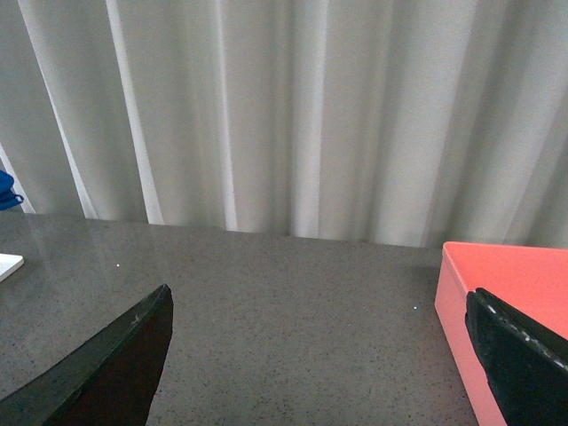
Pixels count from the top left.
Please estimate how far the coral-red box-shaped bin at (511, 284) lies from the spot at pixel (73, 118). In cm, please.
77.6

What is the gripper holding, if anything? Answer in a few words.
Nothing

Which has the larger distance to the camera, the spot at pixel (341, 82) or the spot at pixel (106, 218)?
spot at pixel (106, 218)

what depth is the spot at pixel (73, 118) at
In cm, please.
63.5

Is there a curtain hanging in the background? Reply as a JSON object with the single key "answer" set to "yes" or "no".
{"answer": "yes"}

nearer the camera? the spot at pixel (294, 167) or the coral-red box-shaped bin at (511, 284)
coral-red box-shaped bin at (511, 284)

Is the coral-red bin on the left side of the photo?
No, it is on the right side.

